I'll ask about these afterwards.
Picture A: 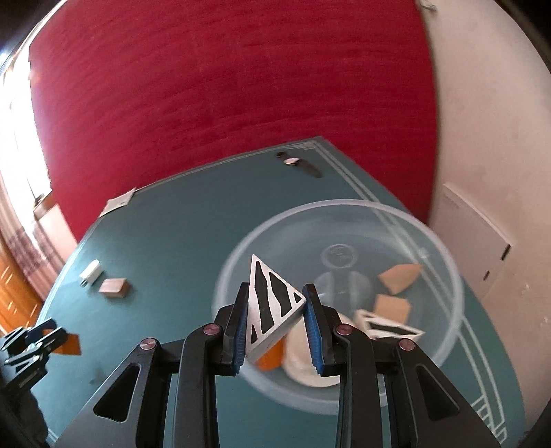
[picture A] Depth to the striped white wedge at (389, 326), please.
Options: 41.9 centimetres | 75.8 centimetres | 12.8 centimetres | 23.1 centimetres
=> 12.8 centimetres
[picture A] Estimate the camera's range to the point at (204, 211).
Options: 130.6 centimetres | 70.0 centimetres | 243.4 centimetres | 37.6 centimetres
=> 37.6 centimetres
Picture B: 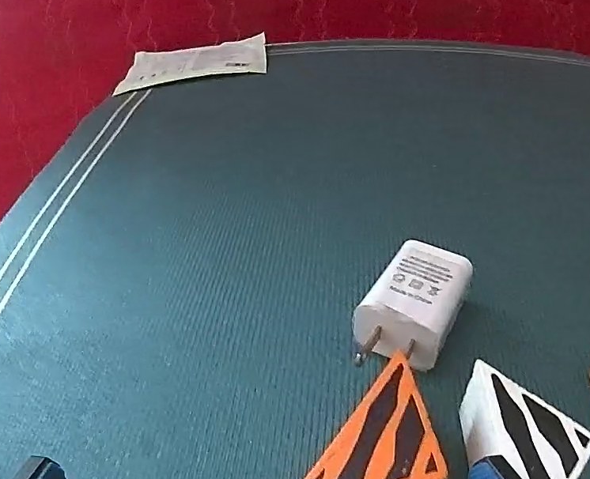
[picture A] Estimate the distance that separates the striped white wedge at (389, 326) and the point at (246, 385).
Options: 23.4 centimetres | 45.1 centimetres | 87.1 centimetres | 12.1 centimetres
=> 12.1 centimetres
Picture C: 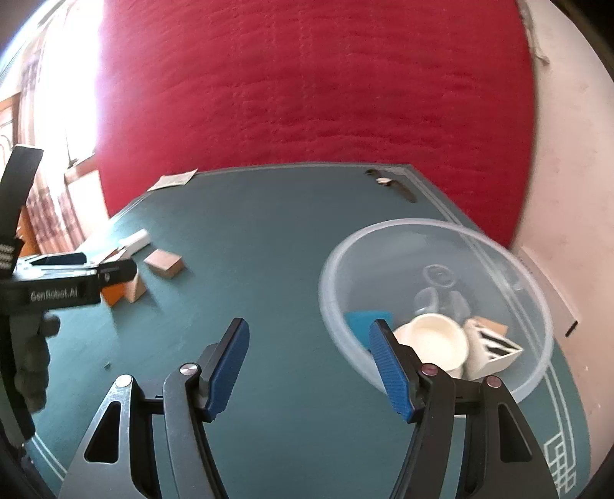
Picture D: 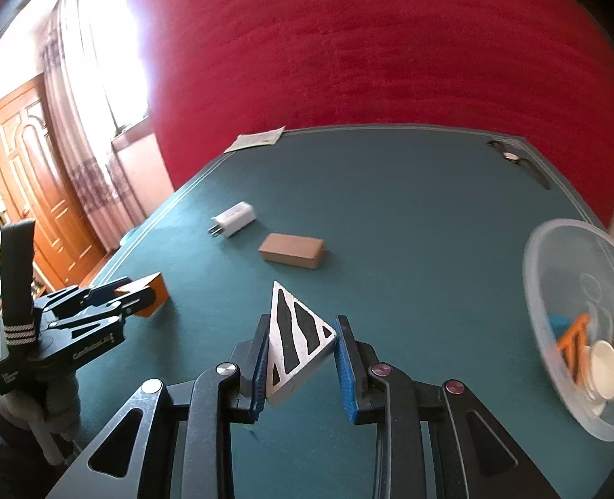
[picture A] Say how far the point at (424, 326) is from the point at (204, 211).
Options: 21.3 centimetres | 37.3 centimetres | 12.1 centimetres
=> 37.3 centimetres
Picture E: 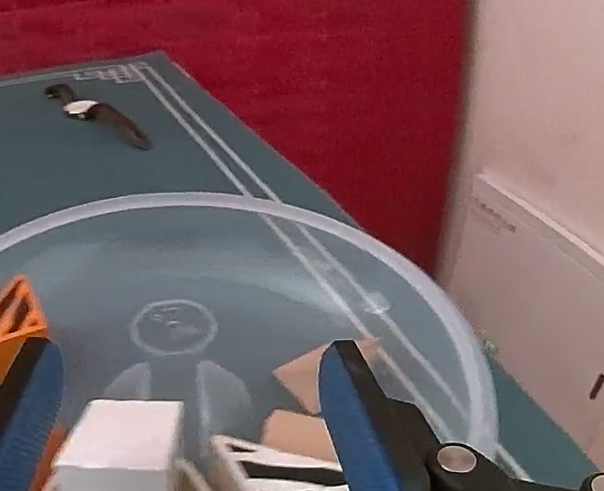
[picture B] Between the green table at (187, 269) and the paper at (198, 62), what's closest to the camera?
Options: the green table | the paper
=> the green table
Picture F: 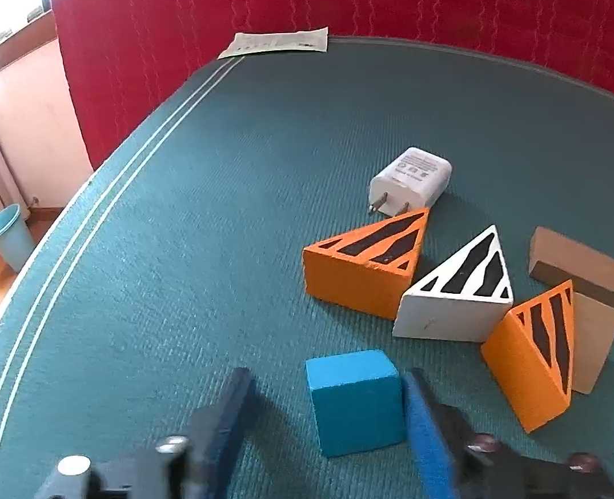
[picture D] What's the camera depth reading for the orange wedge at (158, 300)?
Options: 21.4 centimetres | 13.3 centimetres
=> 21.4 centimetres
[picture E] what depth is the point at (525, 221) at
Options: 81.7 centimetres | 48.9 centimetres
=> 81.7 centimetres
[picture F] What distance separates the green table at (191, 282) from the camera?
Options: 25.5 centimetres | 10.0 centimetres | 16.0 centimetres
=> 16.0 centimetres
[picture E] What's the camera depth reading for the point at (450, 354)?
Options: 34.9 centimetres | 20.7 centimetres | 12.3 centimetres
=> 20.7 centimetres
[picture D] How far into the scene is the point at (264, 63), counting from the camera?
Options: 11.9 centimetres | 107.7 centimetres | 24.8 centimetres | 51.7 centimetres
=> 51.7 centimetres
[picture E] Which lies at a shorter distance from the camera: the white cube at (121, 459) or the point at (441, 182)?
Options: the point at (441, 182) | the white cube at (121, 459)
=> the white cube at (121, 459)
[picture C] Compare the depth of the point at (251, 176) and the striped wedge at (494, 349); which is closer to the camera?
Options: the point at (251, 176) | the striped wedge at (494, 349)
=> the striped wedge at (494, 349)
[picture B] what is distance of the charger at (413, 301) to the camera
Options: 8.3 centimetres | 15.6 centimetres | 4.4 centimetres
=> 15.6 centimetres
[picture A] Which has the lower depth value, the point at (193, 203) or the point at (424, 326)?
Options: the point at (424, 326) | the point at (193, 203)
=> the point at (424, 326)
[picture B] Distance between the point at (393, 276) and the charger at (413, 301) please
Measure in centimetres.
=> 1.4 centimetres
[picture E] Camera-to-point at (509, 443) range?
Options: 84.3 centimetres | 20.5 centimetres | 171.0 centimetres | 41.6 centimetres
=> 20.5 centimetres
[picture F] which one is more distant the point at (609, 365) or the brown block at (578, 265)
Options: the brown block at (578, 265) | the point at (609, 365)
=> the brown block at (578, 265)
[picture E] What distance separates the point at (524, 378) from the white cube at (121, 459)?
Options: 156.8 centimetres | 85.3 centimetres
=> 85.3 centimetres
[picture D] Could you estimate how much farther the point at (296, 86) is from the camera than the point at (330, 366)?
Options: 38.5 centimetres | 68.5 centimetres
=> 38.5 centimetres
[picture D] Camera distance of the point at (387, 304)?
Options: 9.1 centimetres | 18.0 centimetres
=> 18.0 centimetres
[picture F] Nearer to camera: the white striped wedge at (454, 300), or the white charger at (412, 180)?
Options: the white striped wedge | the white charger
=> the white striped wedge
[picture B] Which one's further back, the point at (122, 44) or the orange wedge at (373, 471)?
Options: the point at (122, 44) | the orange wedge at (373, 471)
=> the point at (122, 44)
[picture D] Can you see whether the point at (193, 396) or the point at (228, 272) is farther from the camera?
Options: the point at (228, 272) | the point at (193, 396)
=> the point at (228, 272)
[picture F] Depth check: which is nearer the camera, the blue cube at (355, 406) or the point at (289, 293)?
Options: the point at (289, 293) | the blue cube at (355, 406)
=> the blue cube at (355, 406)
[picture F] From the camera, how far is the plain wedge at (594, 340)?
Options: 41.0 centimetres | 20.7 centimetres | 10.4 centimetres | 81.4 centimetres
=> 10.4 centimetres
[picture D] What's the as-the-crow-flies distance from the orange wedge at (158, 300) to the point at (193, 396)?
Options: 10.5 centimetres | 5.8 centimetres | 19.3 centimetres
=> 19.3 centimetres
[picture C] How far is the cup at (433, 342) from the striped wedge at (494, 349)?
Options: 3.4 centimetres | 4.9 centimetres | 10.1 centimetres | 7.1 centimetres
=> 4.9 centimetres
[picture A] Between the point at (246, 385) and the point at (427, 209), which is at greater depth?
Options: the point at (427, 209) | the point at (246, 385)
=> the point at (427, 209)
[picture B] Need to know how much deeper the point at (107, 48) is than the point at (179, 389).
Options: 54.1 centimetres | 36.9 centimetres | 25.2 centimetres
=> 36.9 centimetres
